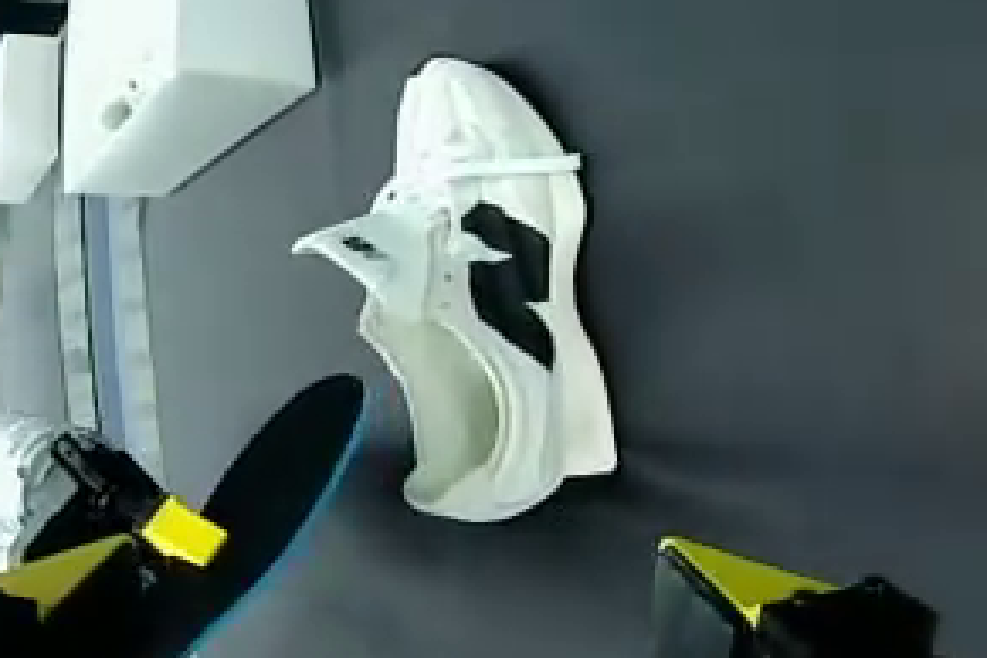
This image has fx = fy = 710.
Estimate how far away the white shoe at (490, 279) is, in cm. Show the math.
True size ~ 14.0 cm
Endpoints: (363, 336), (580, 240)
Apparent size = sqrt((580 - 363)**2 + (336 - 240)**2) = 237 px
Distance = focal length * true size / apparent size = 710 * 14.0 / 237 = 41.9 cm
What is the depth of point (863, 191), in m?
0.29
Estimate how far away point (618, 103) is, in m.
0.40
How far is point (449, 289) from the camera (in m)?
0.37
